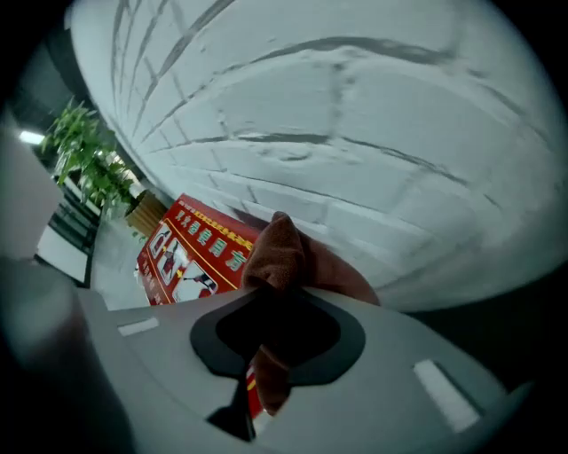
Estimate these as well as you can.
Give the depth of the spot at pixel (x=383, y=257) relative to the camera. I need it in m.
Approx. 0.164 m.
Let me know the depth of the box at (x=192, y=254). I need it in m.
Approx. 0.157 m.
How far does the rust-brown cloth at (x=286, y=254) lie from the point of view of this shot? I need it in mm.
Approx. 104 mm.
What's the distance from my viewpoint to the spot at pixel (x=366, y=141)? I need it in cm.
Approx. 7.0 cm.
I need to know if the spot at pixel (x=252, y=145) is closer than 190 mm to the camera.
Yep.
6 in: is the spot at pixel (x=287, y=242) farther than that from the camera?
Nope.
